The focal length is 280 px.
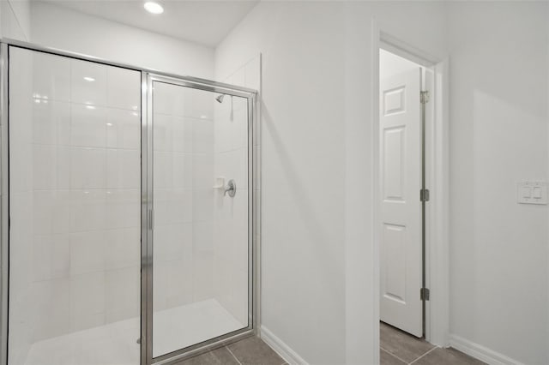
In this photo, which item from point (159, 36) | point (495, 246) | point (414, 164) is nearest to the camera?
point (495, 246)

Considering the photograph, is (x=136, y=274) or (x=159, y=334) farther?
(x=136, y=274)

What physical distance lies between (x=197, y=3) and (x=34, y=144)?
60.4 inches

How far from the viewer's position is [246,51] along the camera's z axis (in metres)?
2.31

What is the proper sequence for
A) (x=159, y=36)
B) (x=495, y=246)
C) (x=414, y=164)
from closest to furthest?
(x=495, y=246), (x=414, y=164), (x=159, y=36)

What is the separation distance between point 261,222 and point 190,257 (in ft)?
1.84

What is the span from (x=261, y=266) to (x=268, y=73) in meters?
1.45

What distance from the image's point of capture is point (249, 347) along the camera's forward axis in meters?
1.93

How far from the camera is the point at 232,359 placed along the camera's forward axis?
5.87ft

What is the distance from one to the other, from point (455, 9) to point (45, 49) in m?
2.52

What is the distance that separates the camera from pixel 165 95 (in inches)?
70.6

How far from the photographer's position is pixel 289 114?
180cm

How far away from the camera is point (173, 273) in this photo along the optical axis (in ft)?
6.07

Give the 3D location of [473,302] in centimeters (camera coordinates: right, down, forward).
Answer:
(131, 79, 182)

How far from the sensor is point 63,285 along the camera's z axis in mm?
2014

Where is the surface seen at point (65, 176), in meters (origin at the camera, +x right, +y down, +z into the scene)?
(-1.49, -0.04, 1.97)

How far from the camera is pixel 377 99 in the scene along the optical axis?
1495mm

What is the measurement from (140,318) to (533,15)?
293 cm

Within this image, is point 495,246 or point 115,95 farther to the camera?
point 115,95

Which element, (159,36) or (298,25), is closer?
(298,25)

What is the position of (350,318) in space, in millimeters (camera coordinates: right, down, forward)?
(391, 700, 1418)

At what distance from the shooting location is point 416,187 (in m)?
2.01

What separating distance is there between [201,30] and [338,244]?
2.26 m
